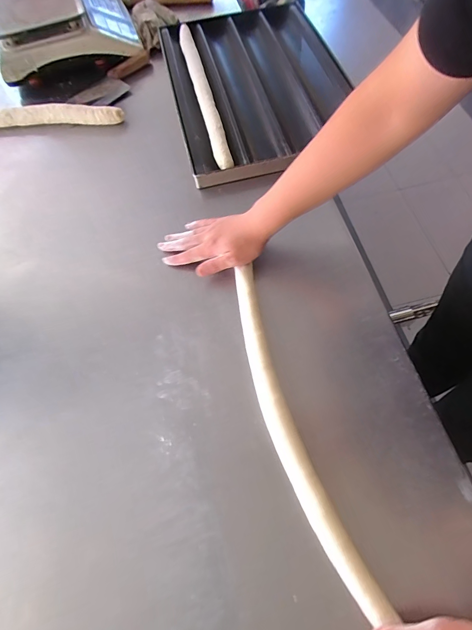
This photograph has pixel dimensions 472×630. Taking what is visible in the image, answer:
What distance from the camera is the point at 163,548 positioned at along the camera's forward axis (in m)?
0.436

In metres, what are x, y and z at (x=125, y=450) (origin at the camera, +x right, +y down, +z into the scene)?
(-0.154, 0.189, 0.492)

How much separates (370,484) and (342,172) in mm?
420

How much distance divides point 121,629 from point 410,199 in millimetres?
1933

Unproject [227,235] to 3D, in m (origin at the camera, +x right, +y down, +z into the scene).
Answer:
(-0.012, -0.129, 0.546)

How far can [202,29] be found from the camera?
95.6cm

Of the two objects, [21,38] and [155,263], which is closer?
[155,263]

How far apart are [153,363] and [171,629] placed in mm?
317

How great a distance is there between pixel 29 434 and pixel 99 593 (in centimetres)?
22.8

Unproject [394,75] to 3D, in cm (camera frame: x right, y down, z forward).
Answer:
(17.3, -26.0, 34.9)

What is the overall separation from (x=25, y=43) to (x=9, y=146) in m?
0.251

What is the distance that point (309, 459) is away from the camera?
0.429 metres

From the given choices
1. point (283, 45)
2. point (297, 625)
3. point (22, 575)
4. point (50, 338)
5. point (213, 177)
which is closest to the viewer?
point (297, 625)

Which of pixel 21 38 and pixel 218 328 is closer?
pixel 218 328

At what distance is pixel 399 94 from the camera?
1.176 feet

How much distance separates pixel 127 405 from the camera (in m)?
0.519

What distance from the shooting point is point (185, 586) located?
0.416 m

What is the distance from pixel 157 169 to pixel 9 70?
500 millimetres

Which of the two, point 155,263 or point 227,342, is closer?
point 227,342

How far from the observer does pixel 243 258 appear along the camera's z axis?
54.9cm

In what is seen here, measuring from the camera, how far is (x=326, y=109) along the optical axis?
121.0 cm

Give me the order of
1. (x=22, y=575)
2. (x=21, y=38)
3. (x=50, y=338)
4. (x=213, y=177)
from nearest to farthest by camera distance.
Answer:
(x=22, y=575), (x=50, y=338), (x=213, y=177), (x=21, y=38)

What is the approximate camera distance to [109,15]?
95.5 centimetres
